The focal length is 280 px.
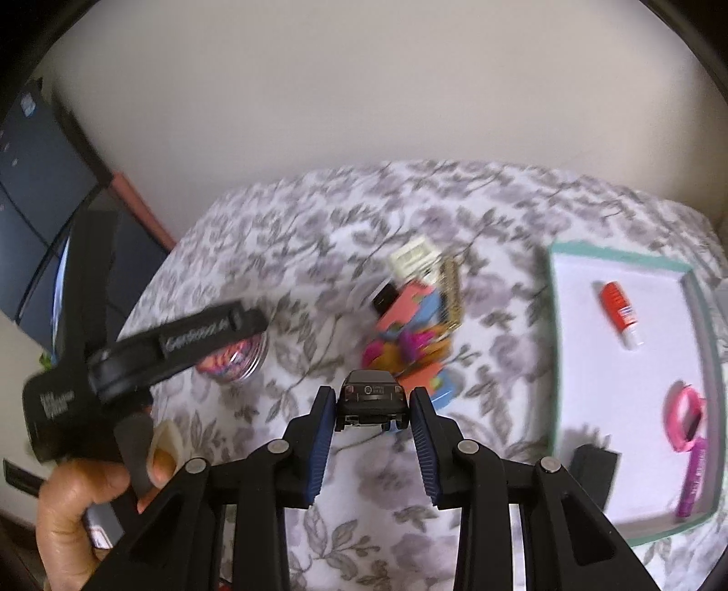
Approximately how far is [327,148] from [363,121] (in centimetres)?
11.7

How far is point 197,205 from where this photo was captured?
908 millimetres

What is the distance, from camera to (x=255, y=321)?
0.184 metres

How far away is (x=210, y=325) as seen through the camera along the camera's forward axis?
11.4cm

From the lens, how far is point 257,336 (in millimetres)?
190

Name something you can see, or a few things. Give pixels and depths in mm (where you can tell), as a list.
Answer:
- red glue stick [619,313]
- black toy car [371,398]: 119 mm
- pink ring [677,420]
- green-rimmed white tray [588,363]: 200 mm
- purple stick [691,477]
- black charger [591,463]

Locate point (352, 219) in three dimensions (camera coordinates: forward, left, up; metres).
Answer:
(0.419, 0.026, 0.159)

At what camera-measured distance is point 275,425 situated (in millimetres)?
272

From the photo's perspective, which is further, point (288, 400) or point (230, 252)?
point (230, 252)

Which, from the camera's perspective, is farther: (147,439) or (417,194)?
(417,194)

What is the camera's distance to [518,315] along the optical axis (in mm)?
253

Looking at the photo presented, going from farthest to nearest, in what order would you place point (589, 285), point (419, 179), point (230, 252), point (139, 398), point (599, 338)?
point (230, 252) → point (419, 179) → point (589, 285) → point (599, 338) → point (139, 398)

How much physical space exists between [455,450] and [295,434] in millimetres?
50

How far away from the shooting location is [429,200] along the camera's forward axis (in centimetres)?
38.6

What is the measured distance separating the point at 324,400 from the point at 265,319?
114mm

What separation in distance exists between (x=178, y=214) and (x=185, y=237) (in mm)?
594

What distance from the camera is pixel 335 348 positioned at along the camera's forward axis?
0.302m

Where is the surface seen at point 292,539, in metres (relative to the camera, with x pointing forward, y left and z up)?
(0.199, 0.072, -0.208)
